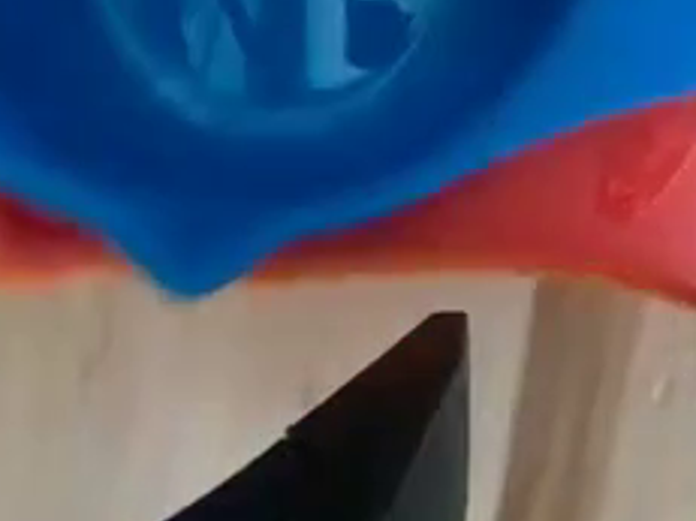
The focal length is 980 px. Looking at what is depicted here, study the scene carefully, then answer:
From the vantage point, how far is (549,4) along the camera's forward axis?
0.09m

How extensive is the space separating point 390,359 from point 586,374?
0.07 meters

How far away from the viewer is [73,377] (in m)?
0.16

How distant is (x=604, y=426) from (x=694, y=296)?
0.193ft

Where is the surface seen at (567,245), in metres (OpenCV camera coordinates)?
(0.023, -0.002, 0.099)

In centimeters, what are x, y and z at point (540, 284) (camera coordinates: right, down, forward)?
(3.1, 0.4, 15.4)

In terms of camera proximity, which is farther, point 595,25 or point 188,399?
point 188,399

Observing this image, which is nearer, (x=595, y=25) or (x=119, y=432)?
(x=595, y=25)

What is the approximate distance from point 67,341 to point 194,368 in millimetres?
19

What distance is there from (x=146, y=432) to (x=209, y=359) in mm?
14

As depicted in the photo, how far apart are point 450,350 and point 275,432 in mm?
70

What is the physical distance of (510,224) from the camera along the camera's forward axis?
98 millimetres

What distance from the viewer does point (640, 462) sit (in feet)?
0.51

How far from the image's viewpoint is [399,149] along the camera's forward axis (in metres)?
0.10

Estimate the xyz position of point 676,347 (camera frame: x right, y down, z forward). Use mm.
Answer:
(54, 14, 155)

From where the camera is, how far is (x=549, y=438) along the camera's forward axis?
156 mm

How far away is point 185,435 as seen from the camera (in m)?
0.16

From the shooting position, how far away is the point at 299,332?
155mm

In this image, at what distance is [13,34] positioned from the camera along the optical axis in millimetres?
103

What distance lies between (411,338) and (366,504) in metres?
0.03
